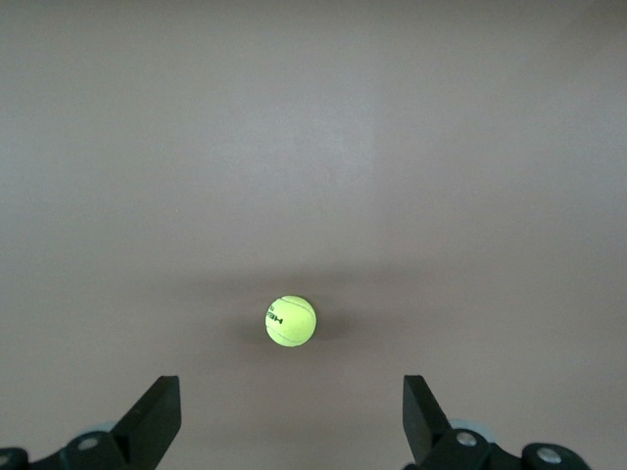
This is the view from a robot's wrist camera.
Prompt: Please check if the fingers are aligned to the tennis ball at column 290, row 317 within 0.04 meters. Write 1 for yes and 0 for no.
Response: 0

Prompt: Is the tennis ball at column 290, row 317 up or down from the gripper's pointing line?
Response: down

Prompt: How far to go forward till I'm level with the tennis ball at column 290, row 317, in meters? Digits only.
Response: 0.304

